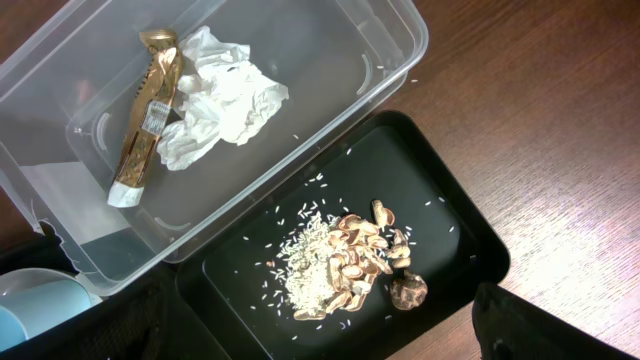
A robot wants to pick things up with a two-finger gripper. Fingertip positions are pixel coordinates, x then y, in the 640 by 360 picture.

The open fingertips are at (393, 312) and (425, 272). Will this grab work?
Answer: Yes

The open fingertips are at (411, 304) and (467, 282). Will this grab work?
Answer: No

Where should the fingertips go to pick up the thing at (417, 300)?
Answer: [[379, 301], [433, 278]]

